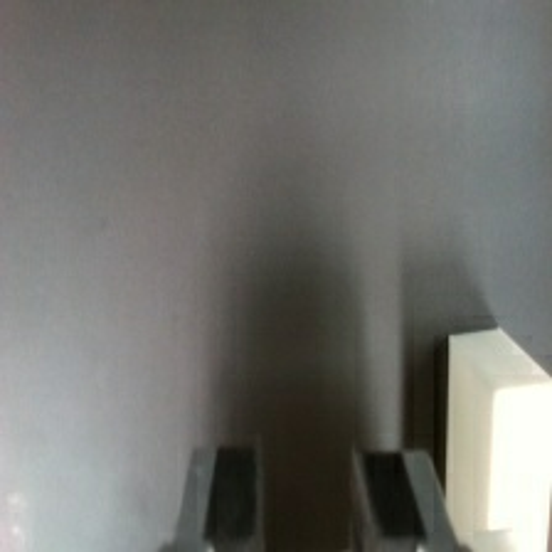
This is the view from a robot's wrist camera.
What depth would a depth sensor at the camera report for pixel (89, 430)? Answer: Pixel (89, 430) lies at roughly 14.5 cm from the camera.
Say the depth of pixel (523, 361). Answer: The distance between the camera and pixel (523, 361) comes out to 13.5 cm.
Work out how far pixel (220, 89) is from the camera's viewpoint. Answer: Pixel (220, 89) appears at a camera distance of 13.1 cm.
